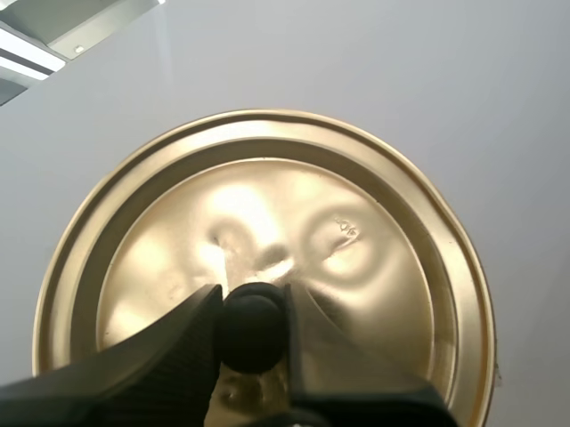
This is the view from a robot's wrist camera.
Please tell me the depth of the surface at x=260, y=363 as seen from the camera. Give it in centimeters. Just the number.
11.7
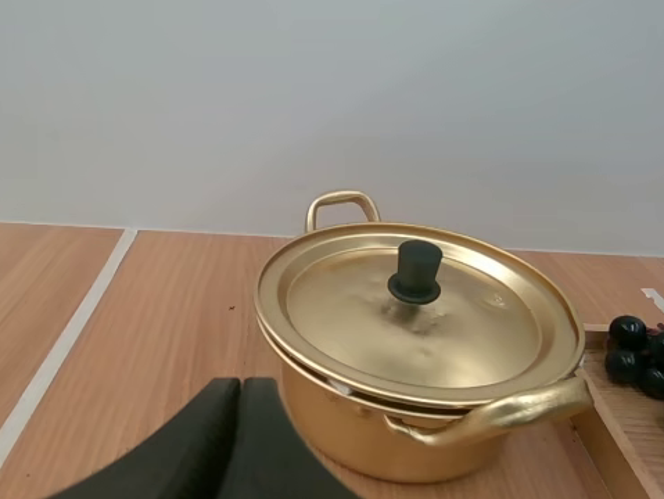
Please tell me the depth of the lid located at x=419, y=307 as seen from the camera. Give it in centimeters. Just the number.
28.0
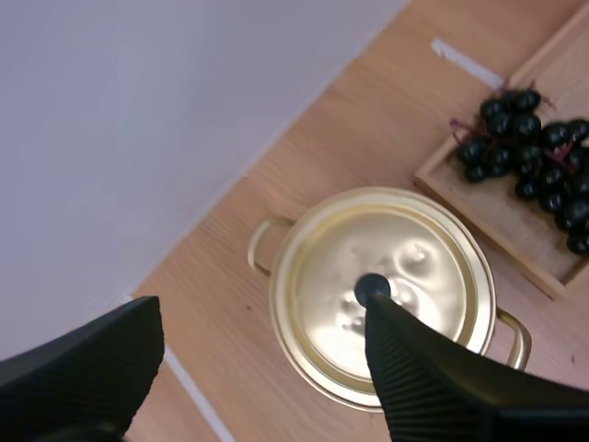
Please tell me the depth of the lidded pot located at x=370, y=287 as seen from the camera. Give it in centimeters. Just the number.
25.4
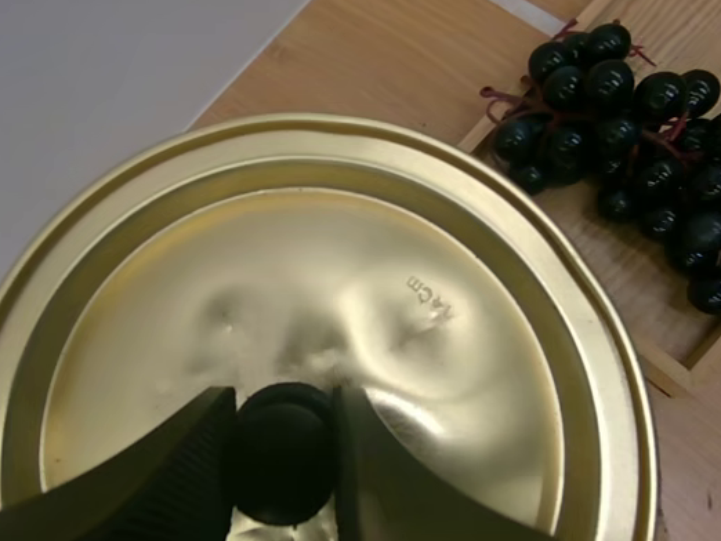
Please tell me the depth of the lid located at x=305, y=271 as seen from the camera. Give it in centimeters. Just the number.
14.3
